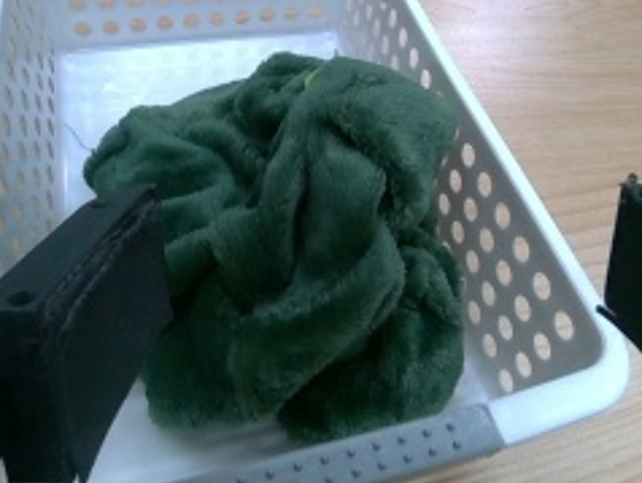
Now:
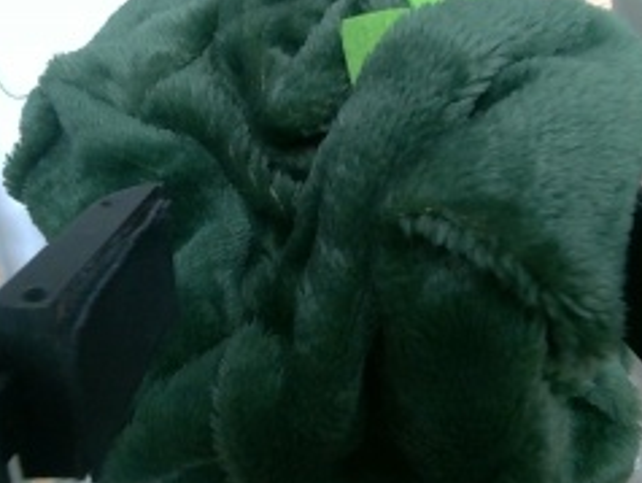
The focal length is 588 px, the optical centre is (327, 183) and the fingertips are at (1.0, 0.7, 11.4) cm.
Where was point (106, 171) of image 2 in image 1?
[158, 156]
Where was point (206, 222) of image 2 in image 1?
[208, 187]
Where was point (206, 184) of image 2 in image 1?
[213, 171]
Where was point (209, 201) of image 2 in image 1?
[212, 178]
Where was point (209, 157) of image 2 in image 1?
[218, 158]
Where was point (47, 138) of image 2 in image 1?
[119, 145]
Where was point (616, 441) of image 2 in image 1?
[447, 335]
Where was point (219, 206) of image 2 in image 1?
[218, 180]
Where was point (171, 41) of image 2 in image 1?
[205, 107]
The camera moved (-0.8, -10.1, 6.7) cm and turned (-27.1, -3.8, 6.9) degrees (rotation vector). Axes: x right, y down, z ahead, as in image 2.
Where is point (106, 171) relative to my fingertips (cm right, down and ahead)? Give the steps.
In image 1: (158, 156)
Lens distortion: small
Without the rotation = (158, 156) rotated by (27.1, 3.8, -6.9) degrees = (159, -126)
Shift in y = -126 - 171 = -297 px
Pixels from centre = -126 - 183 = -309 px
Depth = (focal length * move down - pixels from centre * move ahead) / shift = (588 * (-10.1) - (-309) * 6.7) / (-297) = (-5938.8 - (-2070.3)) / (-297) = -3868.5 / (-297) = 13.0 cm
Right of the camera = (x - centre x) * depth / focal length = (106 - 327) * 13.0 / 588 = -4.9 cm
Down from the camera = (y - centre y) * depth / focal length = (171 - 183) * 13.0 / 588 = -0.3 cm
From the fingertips = (right, down, depth) - fingertips = (-4.9, -0.3, 13.0) - (1.0, 0.7, 11.4) = (-5.9, -1.0, 1.6) cm
Between the fingers? no
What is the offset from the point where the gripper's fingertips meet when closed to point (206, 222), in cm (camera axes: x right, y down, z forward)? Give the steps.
In image 1: (208, 187)
Lens distortion: small
Without the rotation = (208, 187) rotated by (27.1, 3.8, -6.9) degrees = (221, -96)
Shift in y = -96 - 222 = -318 px
Pixels from centre = -96 - 183 = -279 px
Depth = (focal length * move down - pixels from centre * move ahead) / shift = (588 * (-10.1) - (-279) * 6.7) / (-318) = (-5938.8 - (-1869.3)) / (-318) = -4069.5 / (-318) = 12.8 cm
Right of the camera = (x - centre x) * depth / focal length = (206 - 327) * 12.8 / 588 = -2.6 cm
Down from the camera = (y - centre y) * depth / focal length = (222 - 183) * 12.8 / 588 = 0.8 cm
From the fingertips = (right, down, depth) - fingertips = (-2.6, 0.8, 12.8) - (1.0, 0.7, 11.4) = (-3.6, 0.1, 1.4) cm
Between the fingers? maybe
